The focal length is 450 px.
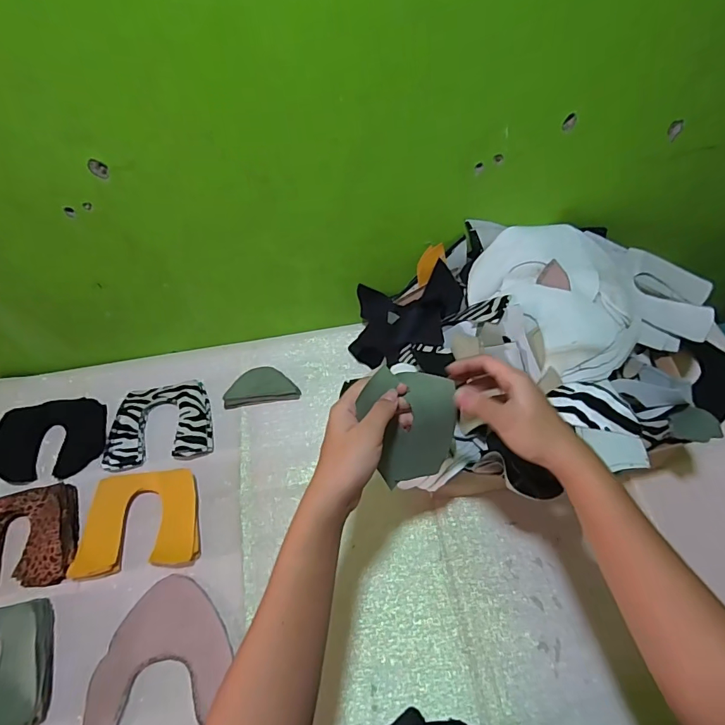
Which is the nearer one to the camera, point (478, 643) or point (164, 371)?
point (478, 643)

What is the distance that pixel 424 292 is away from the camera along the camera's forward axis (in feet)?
2.30

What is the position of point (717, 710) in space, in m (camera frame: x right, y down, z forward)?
(0.221, 0.217, 0.280)

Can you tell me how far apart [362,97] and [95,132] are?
29.3 cm

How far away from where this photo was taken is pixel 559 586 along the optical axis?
21.37 inches

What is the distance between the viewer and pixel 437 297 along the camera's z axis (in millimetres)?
692

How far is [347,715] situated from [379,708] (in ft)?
0.12

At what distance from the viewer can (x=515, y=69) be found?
49.1 centimetres

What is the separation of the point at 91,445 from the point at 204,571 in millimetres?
282

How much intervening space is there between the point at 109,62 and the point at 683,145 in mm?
695

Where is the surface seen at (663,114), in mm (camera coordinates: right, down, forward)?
(379, -313, 565)

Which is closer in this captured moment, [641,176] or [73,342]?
[641,176]

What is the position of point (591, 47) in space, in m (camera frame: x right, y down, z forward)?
(0.248, -0.342, 0.487)

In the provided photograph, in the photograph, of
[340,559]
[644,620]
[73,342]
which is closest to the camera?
[644,620]

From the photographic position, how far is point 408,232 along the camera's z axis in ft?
2.12

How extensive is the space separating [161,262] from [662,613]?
0.68 m

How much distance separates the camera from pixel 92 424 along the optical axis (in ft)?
2.33

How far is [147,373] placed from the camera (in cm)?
76.5

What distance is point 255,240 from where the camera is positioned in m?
0.64

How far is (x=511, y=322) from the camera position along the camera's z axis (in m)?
0.59

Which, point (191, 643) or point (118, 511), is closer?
point (191, 643)

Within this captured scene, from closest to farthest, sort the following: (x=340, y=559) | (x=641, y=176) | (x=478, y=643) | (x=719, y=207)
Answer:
(x=478, y=643) → (x=340, y=559) → (x=641, y=176) → (x=719, y=207)

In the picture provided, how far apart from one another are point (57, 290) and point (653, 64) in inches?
32.21
